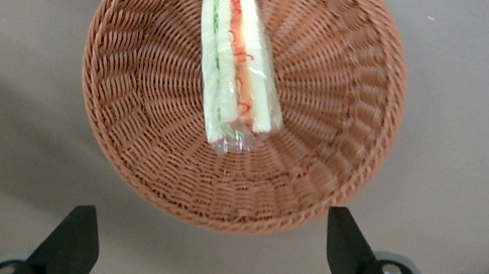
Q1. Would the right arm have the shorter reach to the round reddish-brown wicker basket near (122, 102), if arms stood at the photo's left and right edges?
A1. No

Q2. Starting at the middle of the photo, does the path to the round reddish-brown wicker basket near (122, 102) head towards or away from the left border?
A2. Towards

